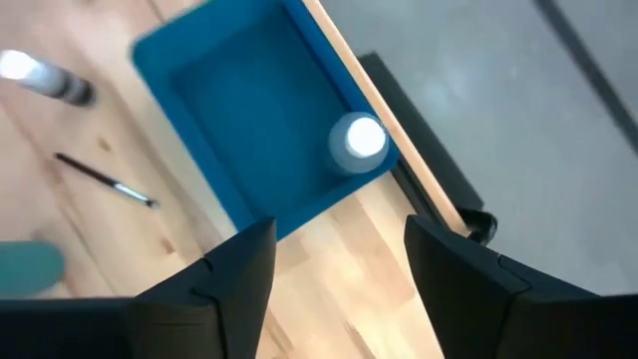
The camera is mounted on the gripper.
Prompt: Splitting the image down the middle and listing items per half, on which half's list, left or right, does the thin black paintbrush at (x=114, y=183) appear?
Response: left

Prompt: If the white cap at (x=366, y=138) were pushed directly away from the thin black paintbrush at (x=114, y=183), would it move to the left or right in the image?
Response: right

